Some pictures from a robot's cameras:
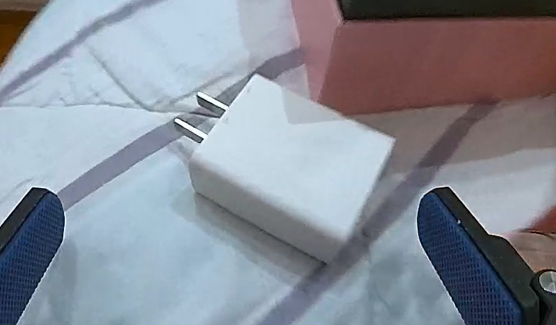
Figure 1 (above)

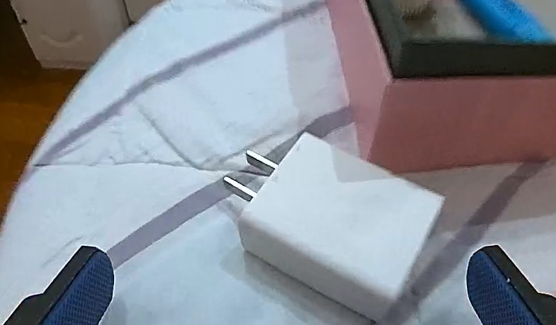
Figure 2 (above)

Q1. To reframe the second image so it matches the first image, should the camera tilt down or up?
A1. Down

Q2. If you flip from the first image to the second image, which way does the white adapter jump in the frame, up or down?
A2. Down

